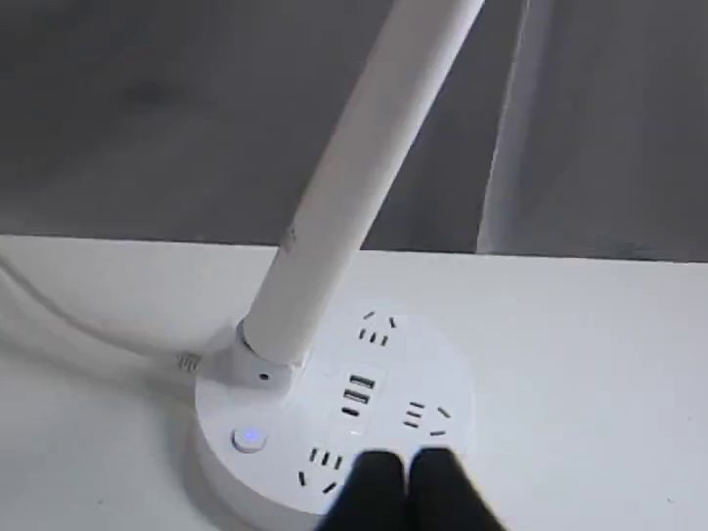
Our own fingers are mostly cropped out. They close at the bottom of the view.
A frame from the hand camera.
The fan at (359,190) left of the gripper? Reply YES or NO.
YES
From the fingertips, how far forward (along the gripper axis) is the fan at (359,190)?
approximately 20.4 centimeters
